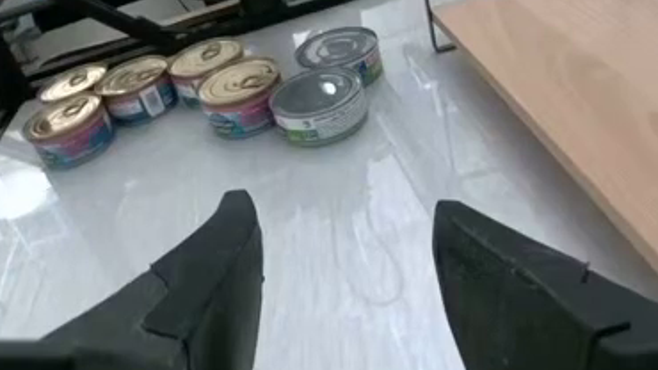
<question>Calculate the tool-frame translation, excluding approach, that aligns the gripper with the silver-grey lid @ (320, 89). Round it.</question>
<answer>1 cm to the right, 10 cm down.</answer>
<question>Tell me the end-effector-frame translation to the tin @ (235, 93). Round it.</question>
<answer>7 cm to the left, 11 cm down, 42 cm forward.</answer>
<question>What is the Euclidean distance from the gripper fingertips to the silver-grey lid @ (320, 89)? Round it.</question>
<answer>About 41 cm.</answer>
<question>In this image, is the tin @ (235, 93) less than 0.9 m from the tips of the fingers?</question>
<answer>Yes.</answer>
